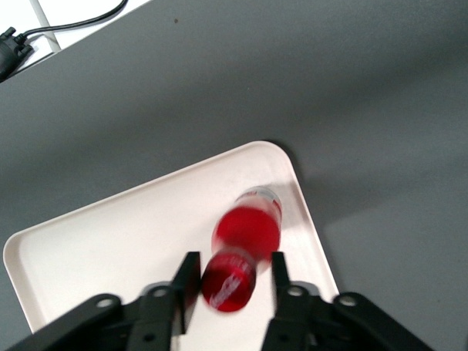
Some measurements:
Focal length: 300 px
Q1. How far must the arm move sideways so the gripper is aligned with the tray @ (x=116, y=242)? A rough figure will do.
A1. left 150 mm

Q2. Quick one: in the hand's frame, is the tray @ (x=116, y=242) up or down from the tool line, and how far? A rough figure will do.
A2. down 62 mm

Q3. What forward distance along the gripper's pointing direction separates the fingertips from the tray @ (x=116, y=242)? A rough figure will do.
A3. 188 mm

